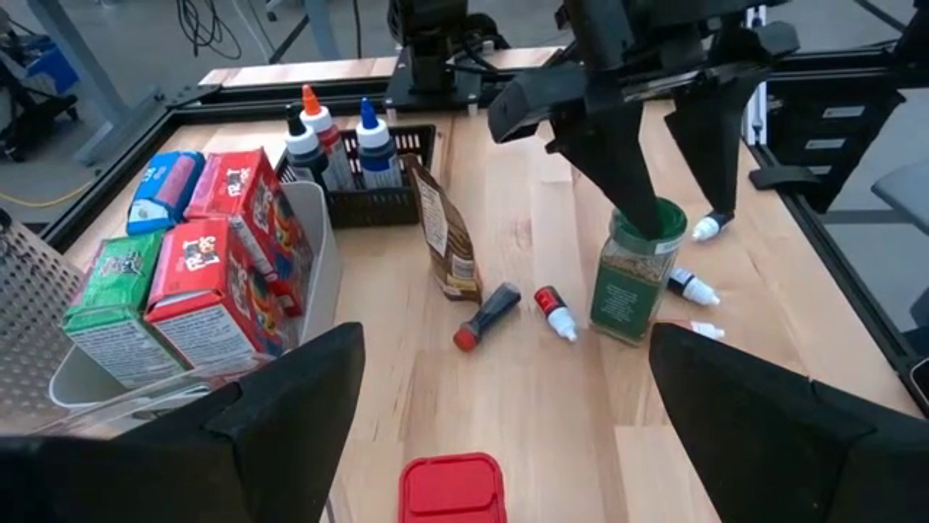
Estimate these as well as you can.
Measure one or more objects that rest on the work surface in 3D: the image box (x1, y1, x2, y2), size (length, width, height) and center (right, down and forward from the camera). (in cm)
1. brown snack bag: [402, 154, 482, 304], [7.1, 2.4, 9.7], [-1.8, -1.1, 37.2] cm
2. black tube with red cap: [453, 282, 521, 352], [6.6, 1.7, 1.7], [1.9, 4.6, 36.9] cm

